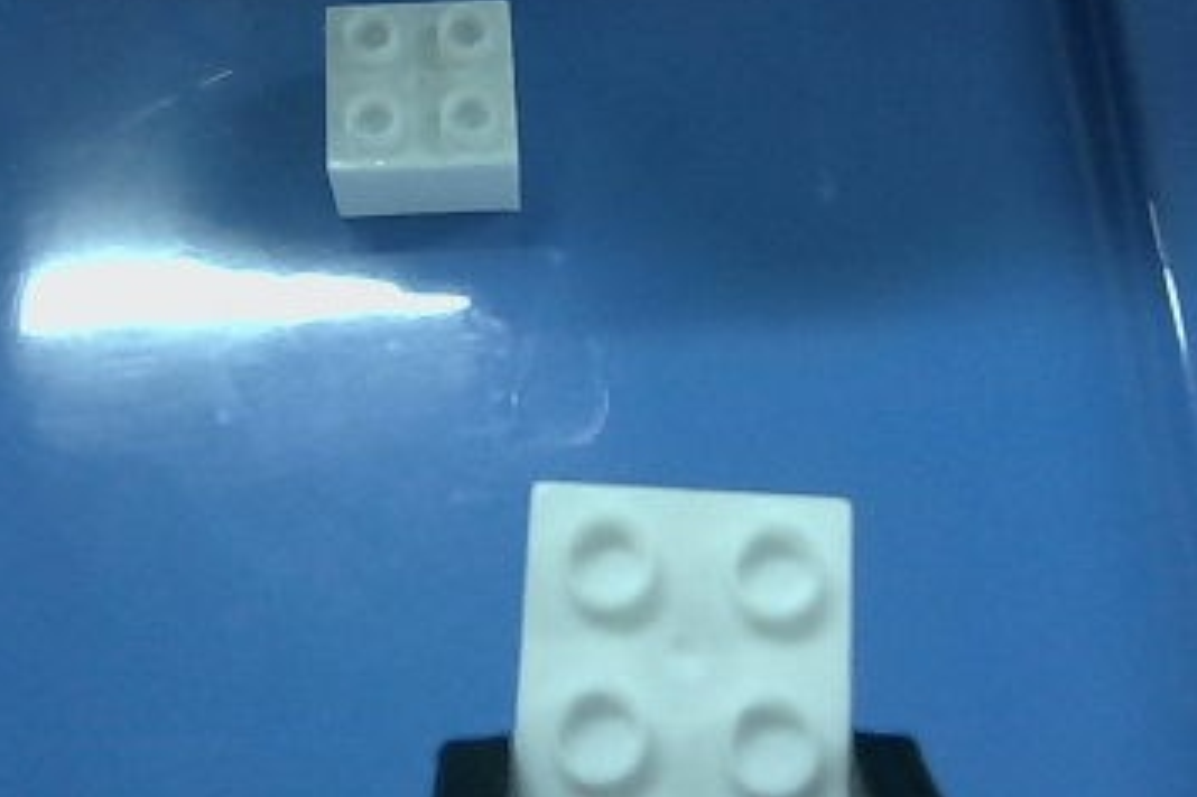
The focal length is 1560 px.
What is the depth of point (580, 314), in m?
0.269
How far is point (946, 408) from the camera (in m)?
0.264
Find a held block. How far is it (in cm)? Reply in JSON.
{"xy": [690, 657], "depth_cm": 14.7}
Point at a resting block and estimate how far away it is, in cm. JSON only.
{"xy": [425, 105], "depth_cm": 26.0}
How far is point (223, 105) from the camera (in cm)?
28.3
